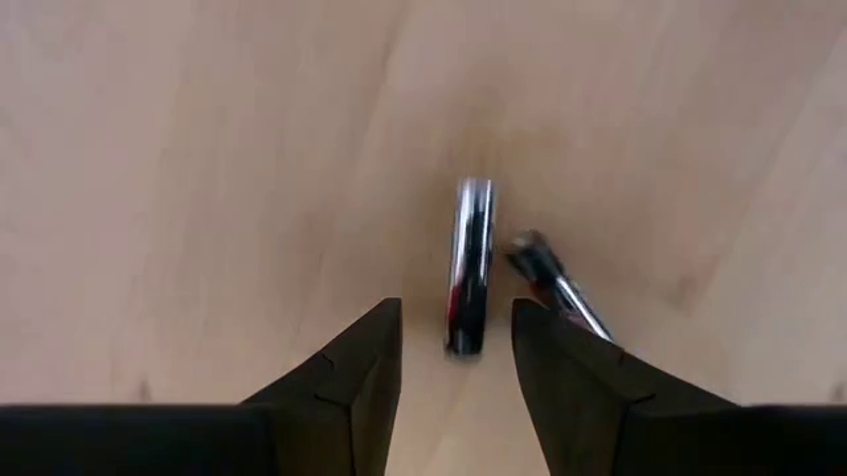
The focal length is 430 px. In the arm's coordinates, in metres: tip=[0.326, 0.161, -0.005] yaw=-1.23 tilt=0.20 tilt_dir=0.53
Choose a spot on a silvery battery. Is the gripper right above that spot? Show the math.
Silvery battery: at (469, 269)
Where the gripper would land: (466, 317)
Gap right in the image ≈ 0.000 m
Gap up in the image ≈ 0.014 m
Image right, in the arm's axes = (cos(yaw), sin(yaw)) = (cos(-1.23), sin(-1.23)) = (0.334, -0.942)
Image up, in the arm's axes = (-sin(yaw), cos(yaw)) = (0.942, 0.334)
Move = gap right × image right + gap up × image up = 0.000 × (0.334, -0.942) + 0.014 × (0.942, 0.334) = (0.013, 0.005) m
Goal = tip + move = (0.326, 0.161) + (0.013, 0.005) = (0.339, 0.166) m
Distance to move = √(0.013² + 0.005²) = 0.014 m
Lined up (within 0.02 m)? 0.014 < 0.02, so yes
